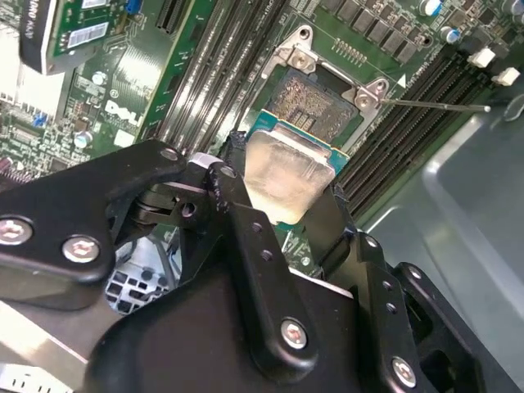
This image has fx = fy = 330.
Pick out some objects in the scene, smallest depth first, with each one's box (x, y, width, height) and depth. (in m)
black RAM slot: [197, 1, 90, 150], 0.176 m
green motherboard: [0, 0, 524, 219], 0.194 m
black RAM slot: [337, 50, 152, 169], 0.210 m

